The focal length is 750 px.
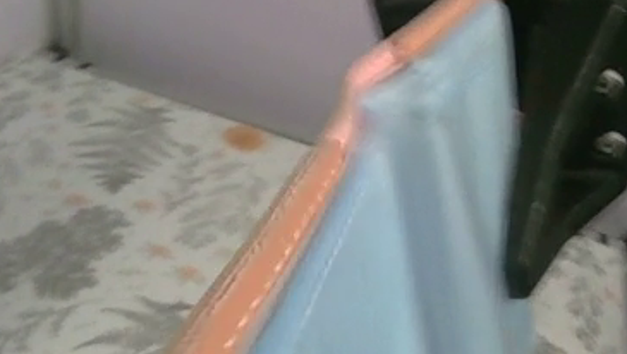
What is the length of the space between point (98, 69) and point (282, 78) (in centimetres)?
21.9

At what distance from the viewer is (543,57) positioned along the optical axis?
7.41 inches

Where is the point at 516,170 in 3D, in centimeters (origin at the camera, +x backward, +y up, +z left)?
(-17.5, 0.1, -4.9)

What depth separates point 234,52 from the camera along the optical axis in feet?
2.948

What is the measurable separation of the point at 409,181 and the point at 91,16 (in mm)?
872

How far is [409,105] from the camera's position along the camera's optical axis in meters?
0.118

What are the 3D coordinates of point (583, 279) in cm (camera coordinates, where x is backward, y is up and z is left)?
(-73.4, -10.5, -27.9)

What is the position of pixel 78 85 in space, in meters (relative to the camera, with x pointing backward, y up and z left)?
(-0.858, 0.098, 0.250)

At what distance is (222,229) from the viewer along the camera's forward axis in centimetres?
70.8

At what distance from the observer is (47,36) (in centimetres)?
93.2

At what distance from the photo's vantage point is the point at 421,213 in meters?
0.122

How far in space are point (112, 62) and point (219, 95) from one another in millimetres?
135

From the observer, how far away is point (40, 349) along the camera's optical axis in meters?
0.572

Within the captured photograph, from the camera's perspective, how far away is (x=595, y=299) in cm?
71.0

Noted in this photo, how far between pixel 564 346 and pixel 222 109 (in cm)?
50.5

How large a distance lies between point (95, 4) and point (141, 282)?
1.354 ft

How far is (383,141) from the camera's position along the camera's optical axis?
0.377 feet
